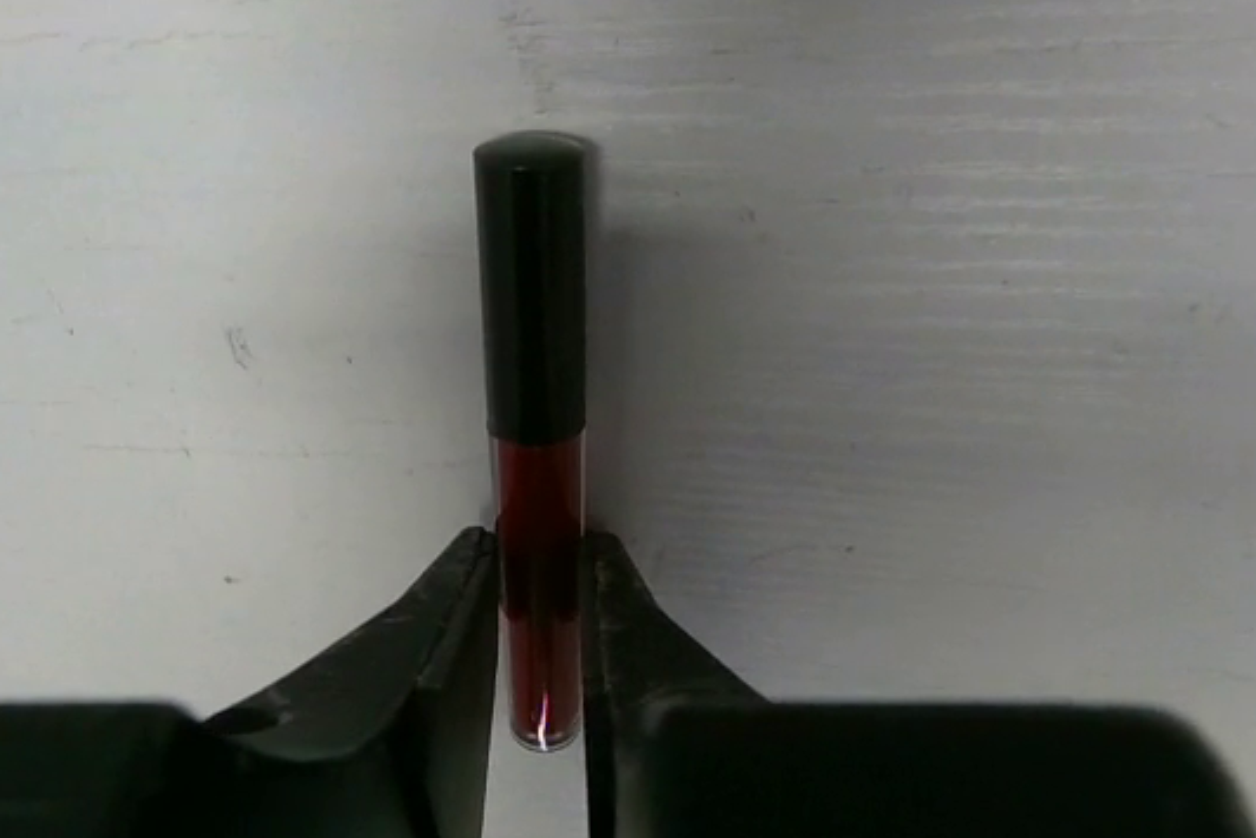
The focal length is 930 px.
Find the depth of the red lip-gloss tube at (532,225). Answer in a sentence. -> The camera sees the red lip-gloss tube at (532,225) at a depth of 11.2 cm.
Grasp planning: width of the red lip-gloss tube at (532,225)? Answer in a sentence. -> The width of the red lip-gloss tube at (532,225) is 1.3 cm.
